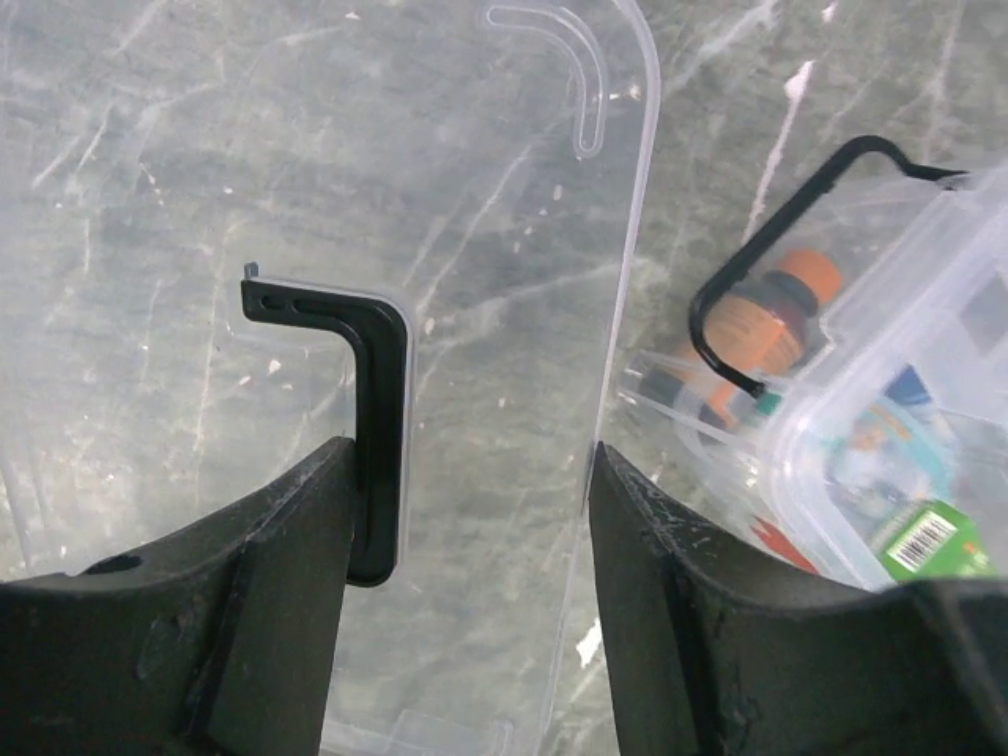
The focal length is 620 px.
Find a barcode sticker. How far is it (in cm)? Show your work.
Location: (933, 531)
Edges: (900, 563), (944, 519)
Size in the image = sqrt((944 - 900)^2 + (563 - 519)^2) = 62 px
Real size: about 2.1 cm
Depth = focal length * real size / size in the image = 620 * 2.1 / 62 = 21.0 cm
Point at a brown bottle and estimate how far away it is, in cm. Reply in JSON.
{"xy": [758, 326], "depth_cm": 27.3}
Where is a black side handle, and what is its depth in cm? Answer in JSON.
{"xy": [372, 326], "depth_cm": 14.6}
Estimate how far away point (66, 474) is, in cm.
24.3
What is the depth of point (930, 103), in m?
0.322
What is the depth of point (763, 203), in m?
0.305
